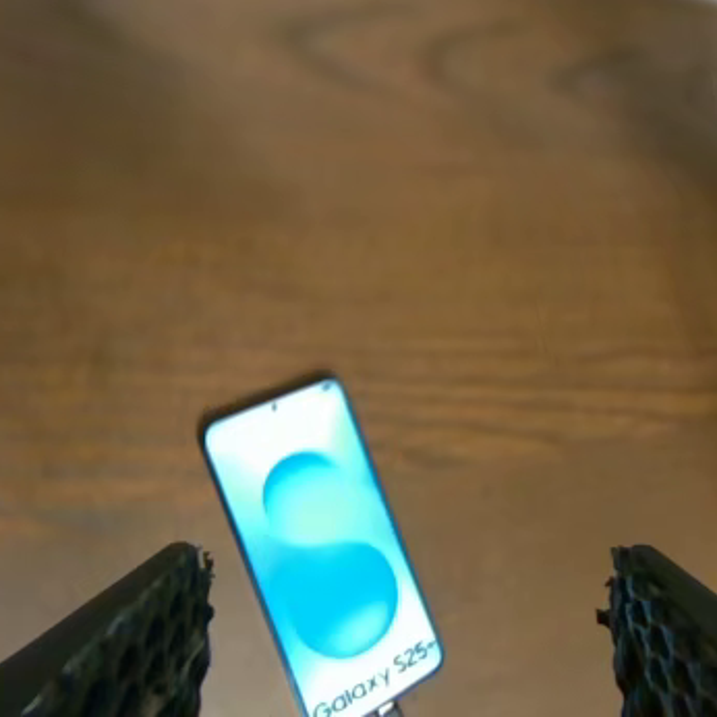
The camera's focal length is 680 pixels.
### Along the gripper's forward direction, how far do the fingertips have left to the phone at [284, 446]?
0.199 meters

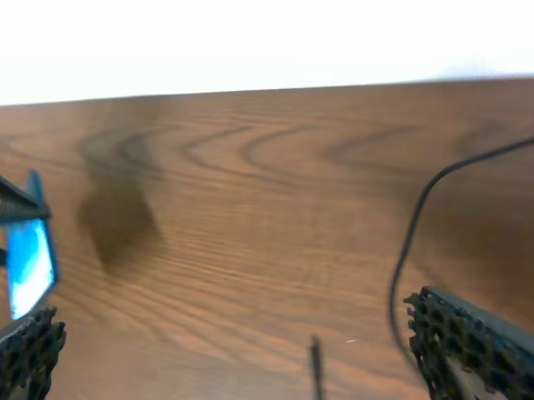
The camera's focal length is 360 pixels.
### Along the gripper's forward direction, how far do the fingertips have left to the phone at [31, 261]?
0.222 meters

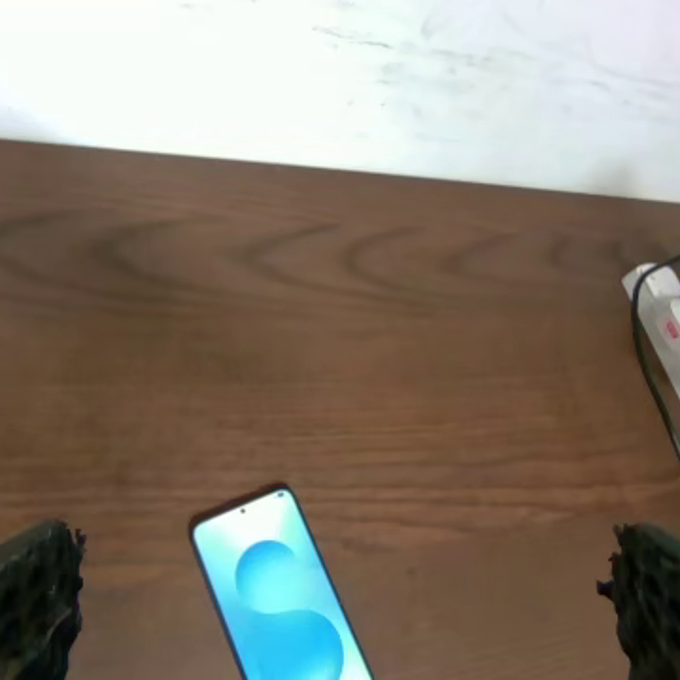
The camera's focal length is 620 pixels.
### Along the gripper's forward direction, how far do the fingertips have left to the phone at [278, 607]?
0.206 meters

